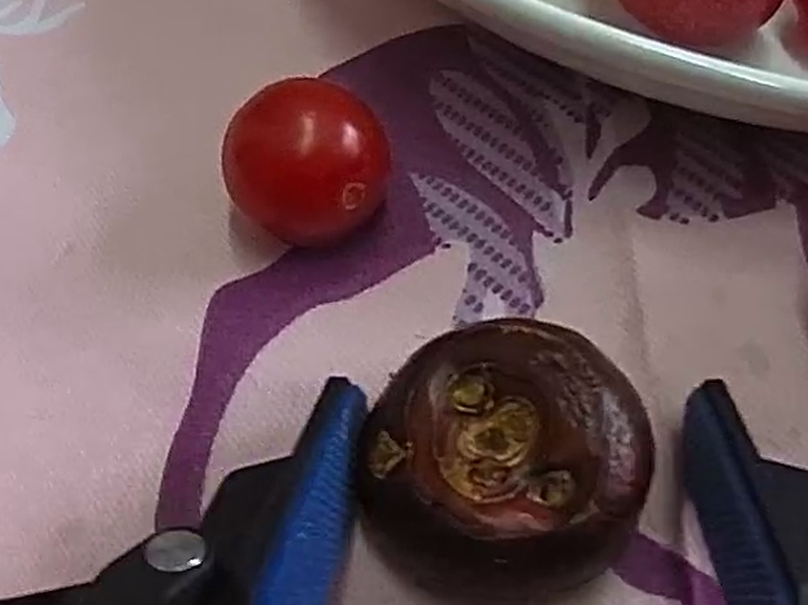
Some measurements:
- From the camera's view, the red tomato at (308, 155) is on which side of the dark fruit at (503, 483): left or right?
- left
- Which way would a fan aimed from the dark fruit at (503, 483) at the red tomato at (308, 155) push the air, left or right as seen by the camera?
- left
